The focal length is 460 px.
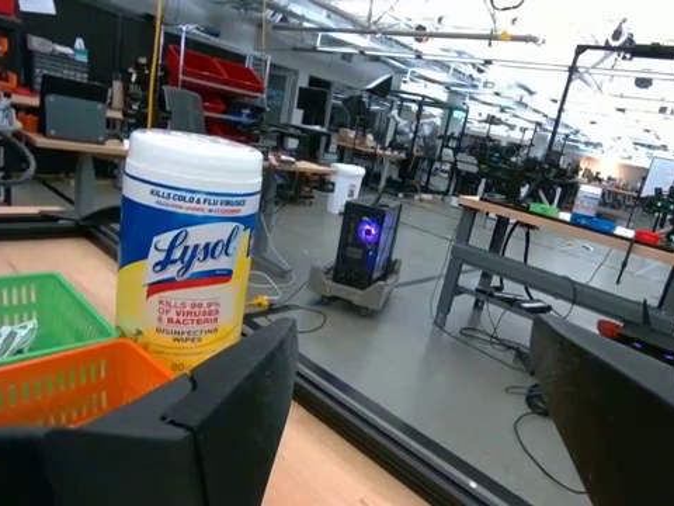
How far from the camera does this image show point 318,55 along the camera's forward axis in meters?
4.962

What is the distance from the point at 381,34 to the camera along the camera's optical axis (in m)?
4.748

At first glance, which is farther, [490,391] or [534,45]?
[534,45]

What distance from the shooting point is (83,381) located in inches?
13.47

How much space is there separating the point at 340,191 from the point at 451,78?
1752 millimetres

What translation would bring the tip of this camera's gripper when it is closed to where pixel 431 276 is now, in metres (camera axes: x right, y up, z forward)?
(0.716, -0.159, 3.355)

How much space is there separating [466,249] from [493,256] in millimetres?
142

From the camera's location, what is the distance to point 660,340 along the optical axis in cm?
170.9

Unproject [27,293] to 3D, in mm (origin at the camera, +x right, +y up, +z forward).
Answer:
(-290, -38, 447)

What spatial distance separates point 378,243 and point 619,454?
8.211 ft

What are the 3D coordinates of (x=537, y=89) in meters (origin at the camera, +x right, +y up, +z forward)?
(1.993, 1.626, 4.383)

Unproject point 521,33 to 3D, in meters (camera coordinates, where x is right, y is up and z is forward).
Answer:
(1.773, 2.106, 4.232)

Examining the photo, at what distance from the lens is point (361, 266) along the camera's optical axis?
2617 mm

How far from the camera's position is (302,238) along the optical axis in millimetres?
3782

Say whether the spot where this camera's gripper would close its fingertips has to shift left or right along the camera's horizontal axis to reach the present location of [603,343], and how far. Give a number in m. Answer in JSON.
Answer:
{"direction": "right", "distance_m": 0.032}

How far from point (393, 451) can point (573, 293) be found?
6.590ft

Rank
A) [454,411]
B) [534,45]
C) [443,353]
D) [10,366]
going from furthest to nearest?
[534,45] > [443,353] > [454,411] > [10,366]

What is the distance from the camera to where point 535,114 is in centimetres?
446.9

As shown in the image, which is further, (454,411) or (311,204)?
(311,204)

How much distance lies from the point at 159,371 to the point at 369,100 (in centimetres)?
491.4

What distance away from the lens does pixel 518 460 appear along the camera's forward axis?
1571 mm

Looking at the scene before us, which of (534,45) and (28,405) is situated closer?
(28,405)

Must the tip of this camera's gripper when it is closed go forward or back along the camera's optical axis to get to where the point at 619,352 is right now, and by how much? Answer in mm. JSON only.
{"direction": "back", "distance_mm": 30}

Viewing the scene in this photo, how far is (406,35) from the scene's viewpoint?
4689 mm

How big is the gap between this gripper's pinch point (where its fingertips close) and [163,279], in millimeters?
263

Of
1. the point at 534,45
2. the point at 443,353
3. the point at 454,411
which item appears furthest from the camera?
the point at 534,45

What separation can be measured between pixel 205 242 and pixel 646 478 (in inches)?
11.63
